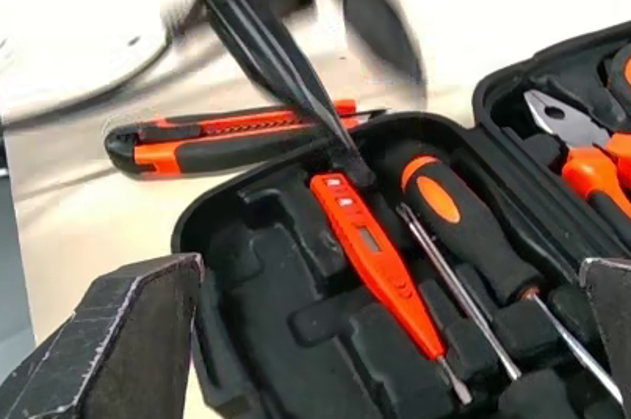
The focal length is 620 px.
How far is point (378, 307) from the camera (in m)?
0.233
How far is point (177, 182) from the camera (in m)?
0.327
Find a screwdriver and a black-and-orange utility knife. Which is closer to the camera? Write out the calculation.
Screwdriver: pixel (368, 247), depth ≈ 25.0 cm
Black-and-orange utility knife: pixel (201, 143), depth ≈ 32.2 cm
Comparison: 25.0 < 32.2
Closer to the camera: screwdriver
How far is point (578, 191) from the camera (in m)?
0.254
